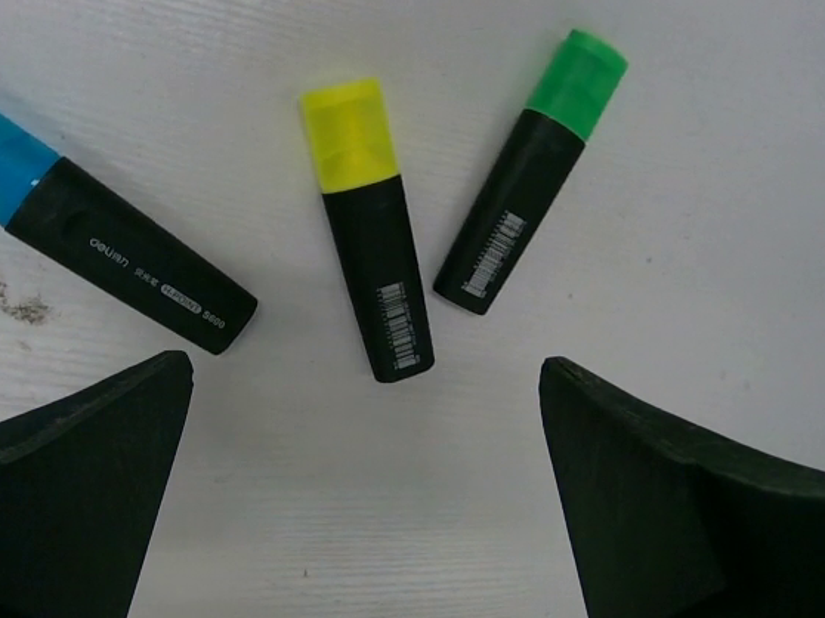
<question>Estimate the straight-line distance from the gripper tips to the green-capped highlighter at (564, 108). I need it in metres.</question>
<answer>approx. 0.119 metres</answer>
